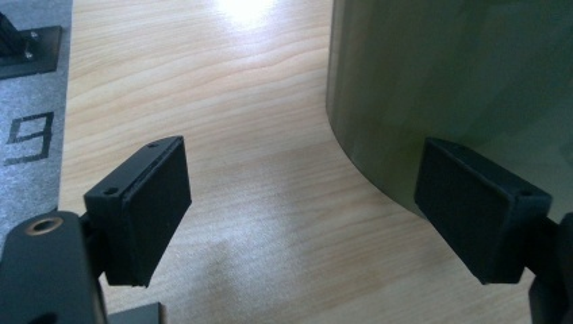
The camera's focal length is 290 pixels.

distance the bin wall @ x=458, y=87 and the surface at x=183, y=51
Just about 0.175 m.
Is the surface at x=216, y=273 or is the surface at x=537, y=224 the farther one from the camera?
I'd go with the surface at x=216, y=273.
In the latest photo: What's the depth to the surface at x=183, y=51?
Around 0.201 m.
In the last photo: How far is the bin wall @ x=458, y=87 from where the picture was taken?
Its depth is about 0.090 m.
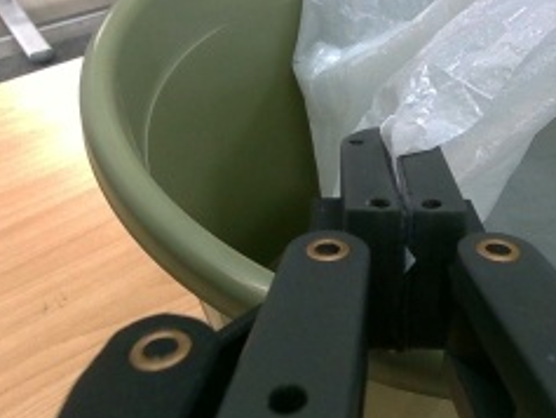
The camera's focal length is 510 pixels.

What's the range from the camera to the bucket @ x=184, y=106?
I'd say 0.203 m.
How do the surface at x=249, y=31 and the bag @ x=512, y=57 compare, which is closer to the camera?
The bag @ x=512, y=57 is in front.
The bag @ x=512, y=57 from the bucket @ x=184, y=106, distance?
Around 0.128 m, point to point.
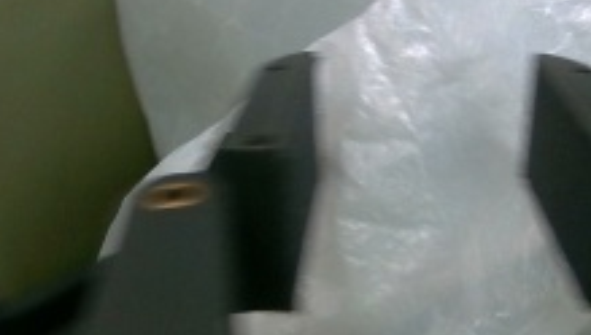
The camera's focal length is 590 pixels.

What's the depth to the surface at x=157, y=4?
Depth: 0.200 m.
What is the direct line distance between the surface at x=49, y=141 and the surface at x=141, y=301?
They're about 0.174 m apart.
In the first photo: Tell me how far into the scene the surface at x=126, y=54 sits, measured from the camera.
0.199 m, roughly.
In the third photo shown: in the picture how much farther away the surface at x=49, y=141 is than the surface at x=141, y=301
0.158 m, approximately.
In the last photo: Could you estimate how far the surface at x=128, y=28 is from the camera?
0.216 m or so.
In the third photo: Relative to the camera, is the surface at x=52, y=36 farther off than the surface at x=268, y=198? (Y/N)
Y
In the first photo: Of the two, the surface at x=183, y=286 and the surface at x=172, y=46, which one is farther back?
That would be the surface at x=172, y=46.
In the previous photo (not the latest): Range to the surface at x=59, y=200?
Maybe 0.380 m.
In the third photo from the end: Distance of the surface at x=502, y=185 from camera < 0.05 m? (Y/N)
N
